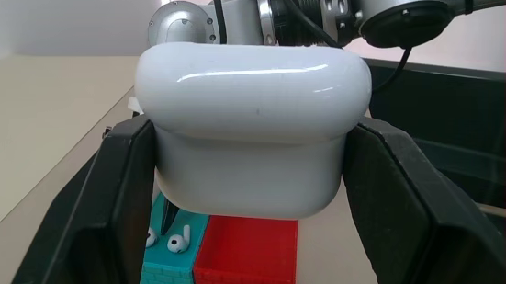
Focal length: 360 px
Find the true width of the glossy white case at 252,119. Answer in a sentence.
Width-wise, the glossy white case at 252,119 comes in at 4.4 centimetres.
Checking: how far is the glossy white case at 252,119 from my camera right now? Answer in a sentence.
The camera depth at the glossy white case at 252,119 is 7.9 centimetres.
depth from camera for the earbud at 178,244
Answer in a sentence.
In camera coordinates, the earbud at 178,244 has a depth of 30.3 centimetres.
